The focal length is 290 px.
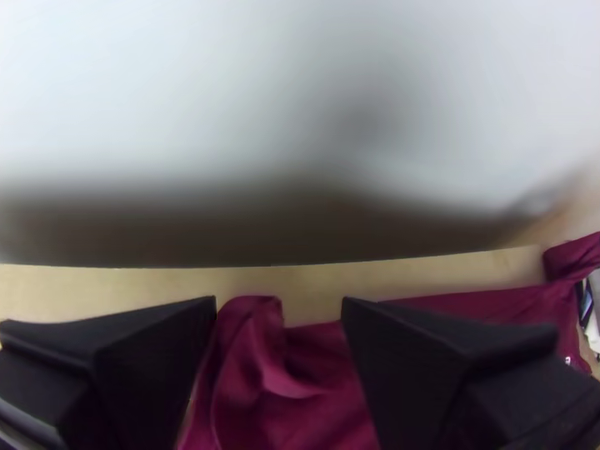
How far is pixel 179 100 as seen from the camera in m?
0.169

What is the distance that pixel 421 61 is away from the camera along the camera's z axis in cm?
17.3

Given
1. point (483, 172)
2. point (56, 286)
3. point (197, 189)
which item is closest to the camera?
point (56, 286)

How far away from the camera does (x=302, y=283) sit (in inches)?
6.44

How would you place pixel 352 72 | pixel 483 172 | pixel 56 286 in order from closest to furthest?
pixel 56 286, pixel 352 72, pixel 483 172

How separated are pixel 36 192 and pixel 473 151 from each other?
18.24 inches

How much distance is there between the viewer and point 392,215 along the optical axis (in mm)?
369

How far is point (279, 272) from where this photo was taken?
161 millimetres

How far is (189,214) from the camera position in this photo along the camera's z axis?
0.277 m

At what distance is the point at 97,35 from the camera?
4.25 inches

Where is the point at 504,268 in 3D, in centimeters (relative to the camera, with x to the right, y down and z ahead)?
(23.9, 4.9, 27.0)

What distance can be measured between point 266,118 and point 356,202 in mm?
160

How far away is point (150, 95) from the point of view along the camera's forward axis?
15.8 cm

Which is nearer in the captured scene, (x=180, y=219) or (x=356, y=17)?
(x=356, y=17)

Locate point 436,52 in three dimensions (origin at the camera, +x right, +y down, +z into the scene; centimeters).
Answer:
(10.3, -12.7, 16.7)

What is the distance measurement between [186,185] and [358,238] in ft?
0.836

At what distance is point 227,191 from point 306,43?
15.3 centimetres

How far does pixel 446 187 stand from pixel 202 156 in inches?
11.56

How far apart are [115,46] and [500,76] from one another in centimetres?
30.0

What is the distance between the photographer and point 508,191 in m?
0.397

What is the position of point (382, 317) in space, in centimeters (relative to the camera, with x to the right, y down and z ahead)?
(2.3, 2.5, 7.5)

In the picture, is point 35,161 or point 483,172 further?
point 483,172

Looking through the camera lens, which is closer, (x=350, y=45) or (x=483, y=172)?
(x=350, y=45)
